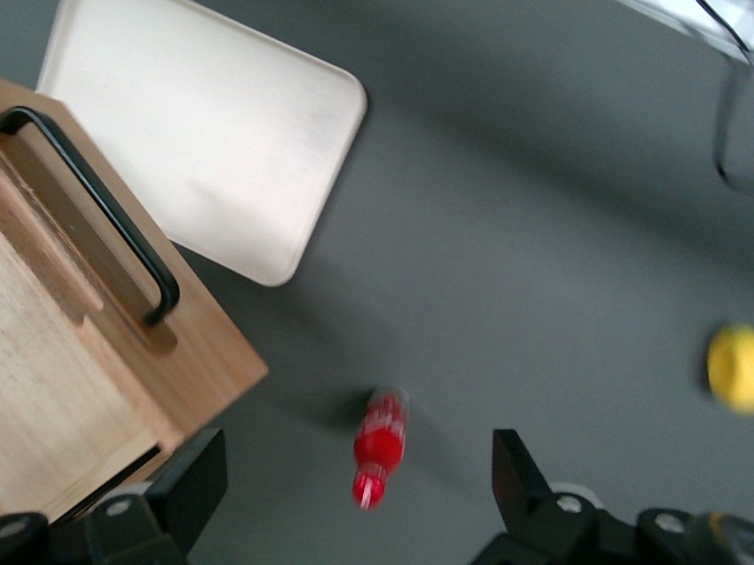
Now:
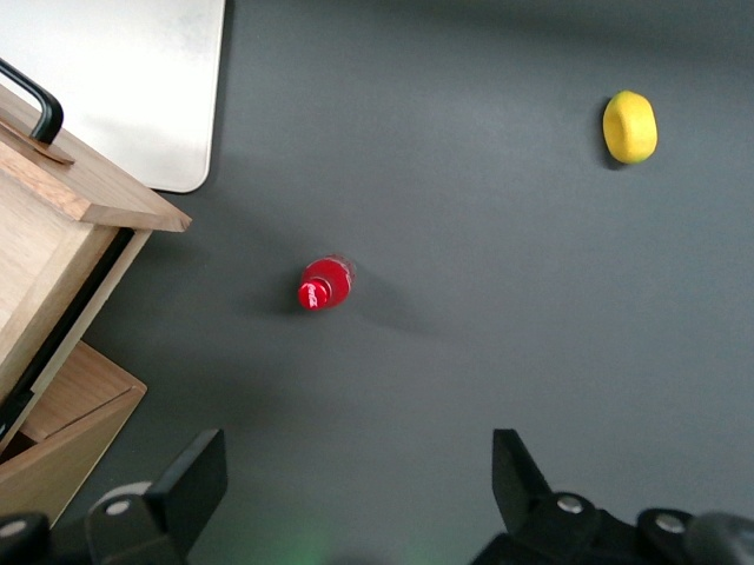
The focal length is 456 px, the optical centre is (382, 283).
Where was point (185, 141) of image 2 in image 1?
[280, 234]
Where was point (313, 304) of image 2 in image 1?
[367, 497]
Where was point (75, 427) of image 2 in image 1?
hidden
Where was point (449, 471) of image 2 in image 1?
out of view
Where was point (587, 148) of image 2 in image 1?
[683, 363]
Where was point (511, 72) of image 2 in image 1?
[630, 265]
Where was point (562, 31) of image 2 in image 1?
[698, 239]
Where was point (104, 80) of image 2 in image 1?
[218, 152]
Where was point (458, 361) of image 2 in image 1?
[482, 523]
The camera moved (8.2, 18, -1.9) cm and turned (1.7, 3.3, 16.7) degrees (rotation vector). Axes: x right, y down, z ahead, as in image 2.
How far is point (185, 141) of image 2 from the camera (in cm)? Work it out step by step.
Match in image 1: (280, 234)
Lens distortion: small
Corrected for the turn = (280, 234) rotated by (-1.7, -3.3, -16.7) degrees = (245, 282)
Disparity in y = 282 - 141 = 141 px
Pixels from centre = 282 - 283 = -1 px
Depth = (focal length * move down - pixels from centre * move ahead) / disparity = (456 * 18 - (-1) * (-1.9)) / 141 = (8208 - 1.9) / 141 = 8206.1 / 141 = 58.2 cm
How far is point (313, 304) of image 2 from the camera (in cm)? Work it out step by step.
Match in image 1: (367, 497)
Lens distortion: small
Corrected for the turn = (367, 497) rotated by (-1.7, -3.3, -16.7) degrees = (406, 512)
Disparity in y = 512 - 304 = 208 px
Pixels from centre = 512 - 283 = 229 px
Depth = (focal length * move down - pixels from centre * move ahead) / disparity = (456 * 18 - 229 * (-1.9)) / 208 = (8208 - (-435.1)) / 208 = 8643.1 / 208 = 41.6 cm
